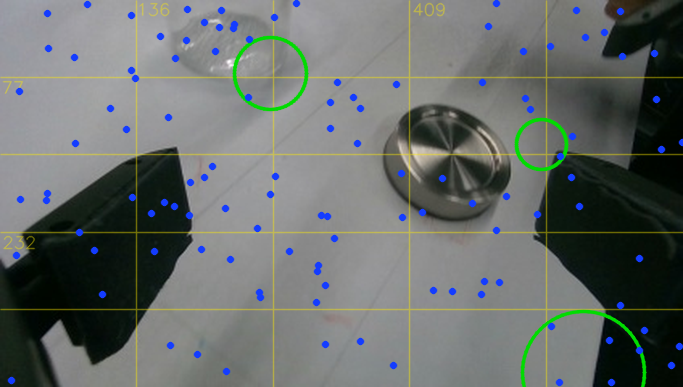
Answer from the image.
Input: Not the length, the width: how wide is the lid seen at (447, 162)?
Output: 6.8 centimetres
